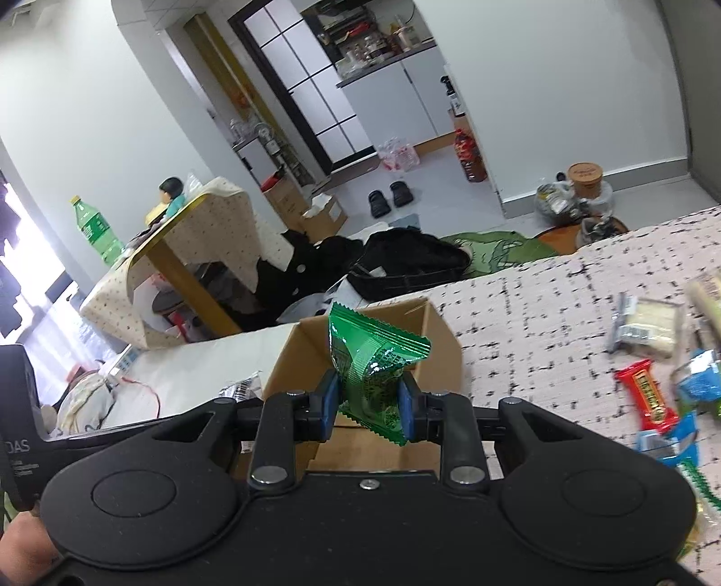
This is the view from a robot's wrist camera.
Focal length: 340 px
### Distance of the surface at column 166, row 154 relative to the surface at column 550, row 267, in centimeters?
I'd say 169 cm.

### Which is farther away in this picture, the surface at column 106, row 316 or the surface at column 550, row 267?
The more distant is the surface at column 106, row 316.

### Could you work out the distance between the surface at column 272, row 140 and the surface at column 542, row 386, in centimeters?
My estimate is 304 cm.

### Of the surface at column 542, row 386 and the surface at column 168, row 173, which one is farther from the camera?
The surface at column 168, row 173 is further away.

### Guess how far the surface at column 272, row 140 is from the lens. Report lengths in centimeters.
That's 272 cm.

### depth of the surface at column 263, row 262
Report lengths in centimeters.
Around 128 cm.

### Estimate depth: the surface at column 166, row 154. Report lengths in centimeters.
The surface at column 166, row 154 sits about 133 cm away.

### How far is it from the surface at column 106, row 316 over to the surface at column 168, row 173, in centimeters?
Straight line: 108 cm.

